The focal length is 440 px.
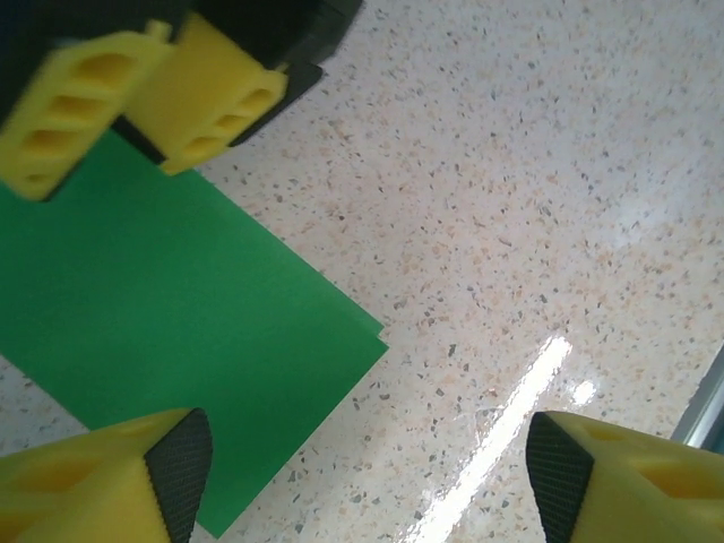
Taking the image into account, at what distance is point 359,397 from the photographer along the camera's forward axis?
17.4 centimetres

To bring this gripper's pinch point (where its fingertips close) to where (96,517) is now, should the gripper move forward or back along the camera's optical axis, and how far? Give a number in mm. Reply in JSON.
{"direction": "back", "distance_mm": 36}

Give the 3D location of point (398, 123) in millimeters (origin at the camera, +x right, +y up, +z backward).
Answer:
(17, 68, -203)

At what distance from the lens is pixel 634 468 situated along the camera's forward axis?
0.067 meters

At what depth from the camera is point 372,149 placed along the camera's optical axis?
0.649 feet

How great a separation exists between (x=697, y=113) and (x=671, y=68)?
28mm

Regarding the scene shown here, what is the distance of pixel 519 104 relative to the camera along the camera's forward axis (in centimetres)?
21.5

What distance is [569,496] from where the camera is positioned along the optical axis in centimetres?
7.6

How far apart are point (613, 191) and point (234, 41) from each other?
0.187 metres

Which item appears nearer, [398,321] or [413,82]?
[398,321]

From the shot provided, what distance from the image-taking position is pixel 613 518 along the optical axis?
0.206 feet

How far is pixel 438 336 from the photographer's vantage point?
18.4 centimetres

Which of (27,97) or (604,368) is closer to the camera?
(27,97)

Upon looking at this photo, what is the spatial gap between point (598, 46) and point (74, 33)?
248 millimetres

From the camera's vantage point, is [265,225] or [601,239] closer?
[265,225]

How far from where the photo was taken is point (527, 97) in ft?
0.709

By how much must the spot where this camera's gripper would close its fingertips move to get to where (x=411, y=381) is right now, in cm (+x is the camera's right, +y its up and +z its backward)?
(1.9, -1.1, -8.6)

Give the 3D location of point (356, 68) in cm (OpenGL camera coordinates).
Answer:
(-0.2, 9.5, -20.5)

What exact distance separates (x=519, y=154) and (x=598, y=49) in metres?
0.082

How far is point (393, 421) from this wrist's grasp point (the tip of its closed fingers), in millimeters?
86

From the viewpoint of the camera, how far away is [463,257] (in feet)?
0.635

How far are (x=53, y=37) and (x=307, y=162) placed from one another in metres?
0.128

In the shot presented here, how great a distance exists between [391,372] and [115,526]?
4.97 inches

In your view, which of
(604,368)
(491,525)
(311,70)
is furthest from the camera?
(604,368)

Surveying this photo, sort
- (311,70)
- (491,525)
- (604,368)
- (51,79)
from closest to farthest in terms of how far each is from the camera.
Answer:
(51,79) → (311,70) → (491,525) → (604,368)

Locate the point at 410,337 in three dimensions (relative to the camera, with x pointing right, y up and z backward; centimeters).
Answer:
(2.0, -2.8, -18.2)

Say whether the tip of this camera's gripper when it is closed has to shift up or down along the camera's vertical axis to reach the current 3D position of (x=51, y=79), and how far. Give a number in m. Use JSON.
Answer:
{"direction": "up", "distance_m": 0.066}
